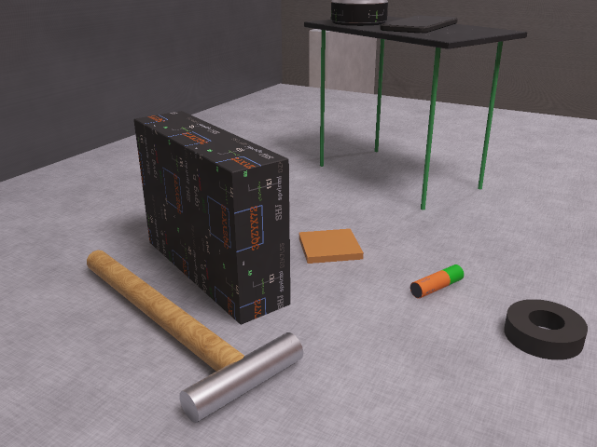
[request] how far away is pixel (287, 426) from the camera in this shot
Answer in centimeters. Roughly is fine. Just the number.
[reply] 45
[request] Estimate the camera's range to the battery at (437, 281). Answer in centimeters. Roughly is fine. Just the number.
[reply] 61
[request] Which has more distance from the camera: pixel (298, 150) or pixel (5, 403)?
[reply] pixel (298, 150)
[request] Which is further off, the hammer at (201, 344) or pixel (410, 251)?
[reply] pixel (410, 251)
[request] How far does the can at (359, 12) sit from the battery at (437, 281) in centimeters? Roughly is fine. Just the number.
[reply] 43
[request] which of the can at (359, 12) and pixel (520, 445) does the camera see from farther away
[reply] can at (359, 12)
[request] Could you work out the distance between pixel (287, 426) and the hammer at (201, 344) in centimeters? Roughly is fine. Just the number.
[reply] 11
